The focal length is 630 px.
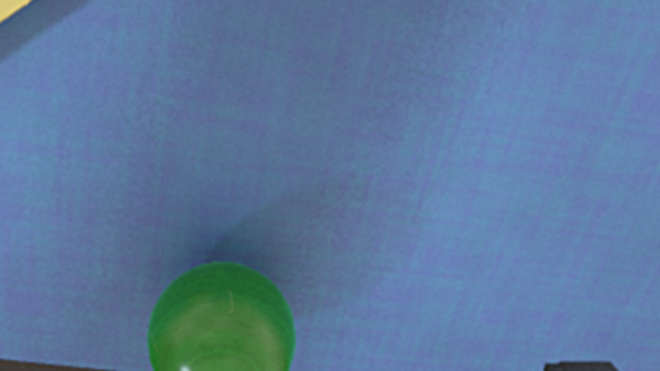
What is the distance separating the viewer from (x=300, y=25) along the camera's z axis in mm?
212

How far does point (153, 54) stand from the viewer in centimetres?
20.7

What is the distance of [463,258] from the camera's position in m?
0.26

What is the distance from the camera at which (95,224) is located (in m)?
0.23

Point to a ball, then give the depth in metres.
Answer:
(221, 337), 0.201 metres

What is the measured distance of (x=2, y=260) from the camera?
9.08 inches

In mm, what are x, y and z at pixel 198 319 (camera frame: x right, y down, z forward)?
(-43, 44, 203)

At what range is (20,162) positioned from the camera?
0.22 metres

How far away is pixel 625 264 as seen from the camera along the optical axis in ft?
0.90

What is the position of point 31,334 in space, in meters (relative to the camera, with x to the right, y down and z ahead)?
(-0.123, 0.062, 0.247)

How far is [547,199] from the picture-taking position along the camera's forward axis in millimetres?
255
